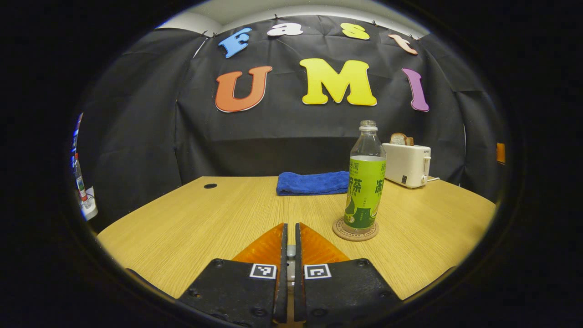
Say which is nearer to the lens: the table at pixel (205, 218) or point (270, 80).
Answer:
table at pixel (205, 218)
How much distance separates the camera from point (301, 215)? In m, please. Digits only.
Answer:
0.300
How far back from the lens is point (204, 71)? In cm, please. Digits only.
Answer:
58.5
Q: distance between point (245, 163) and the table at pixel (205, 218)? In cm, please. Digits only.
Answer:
40.0
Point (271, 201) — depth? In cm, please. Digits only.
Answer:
37.7
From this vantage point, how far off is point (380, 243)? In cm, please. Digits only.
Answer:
17.3
